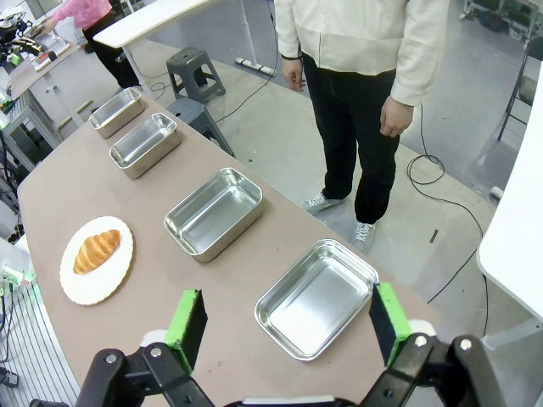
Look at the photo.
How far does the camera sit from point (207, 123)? 1.655 metres
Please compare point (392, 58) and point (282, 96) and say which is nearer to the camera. point (392, 58)
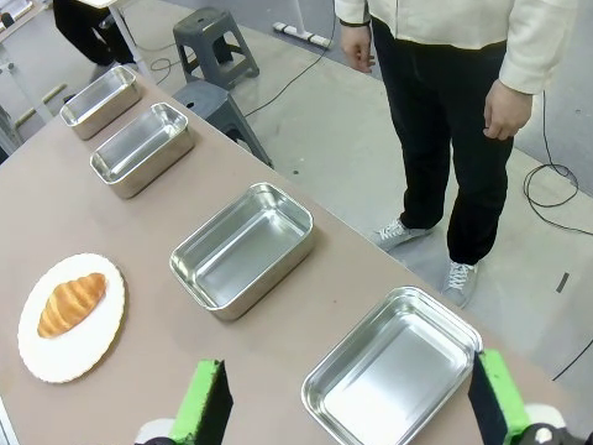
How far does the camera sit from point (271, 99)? 2.306 metres
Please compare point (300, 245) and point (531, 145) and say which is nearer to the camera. point (300, 245)
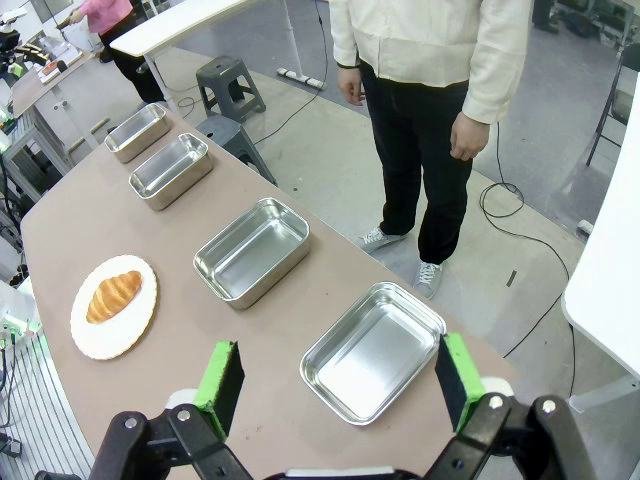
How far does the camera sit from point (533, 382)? 1.191 metres
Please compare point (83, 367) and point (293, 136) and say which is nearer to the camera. point (83, 367)
